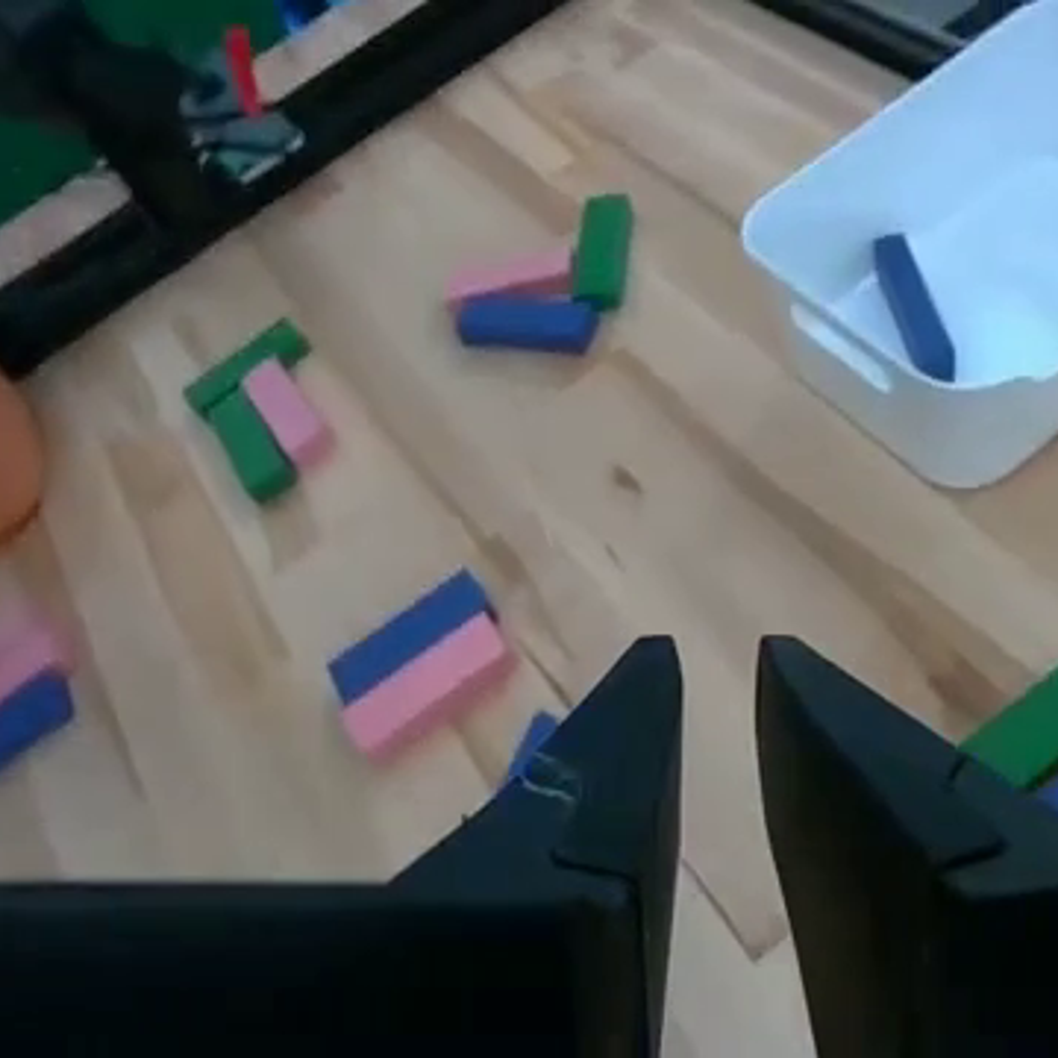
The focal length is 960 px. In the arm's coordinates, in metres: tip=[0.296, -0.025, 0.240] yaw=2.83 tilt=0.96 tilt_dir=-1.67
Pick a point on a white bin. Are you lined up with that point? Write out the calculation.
White bin: at (1033, 221)
Spot straight below the gripper: (904, 976)
Error right in the image: about 0.107 m
Error up in the image: about 0.323 m
Image right, in the arm's axes = (cos(yaw), sin(yaw)) = (cos(2.83), sin(2.83)) = (-0.952, 0.307)
Image up, in the arm's axes = (-sin(yaw), cos(yaw)) = (-0.307, -0.952)
Move = error right * image right + error up * image up = 0.107 * (-0.952, 0.307) + 0.323 * (-0.307, -0.952) = (-0.201, -0.275) m
Goal = tip + move = (0.296, -0.025) + (-0.201, -0.275) = (0.095, -0.300) m
Length of the move = sqrt((-0.201)^2 + (-0.275)^2) = 0.341 m
Lined up (within 0.02 m)? 0.341 >= 0.02, so no
